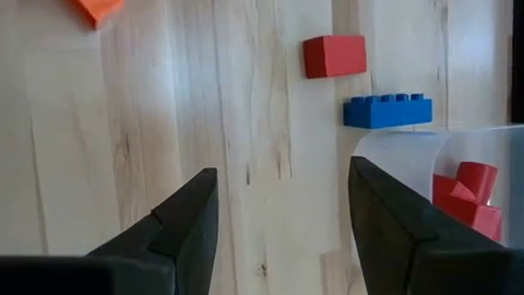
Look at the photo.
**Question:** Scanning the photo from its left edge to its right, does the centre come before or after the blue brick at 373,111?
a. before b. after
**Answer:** a

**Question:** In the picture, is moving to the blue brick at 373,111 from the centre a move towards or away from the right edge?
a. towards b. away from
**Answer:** a

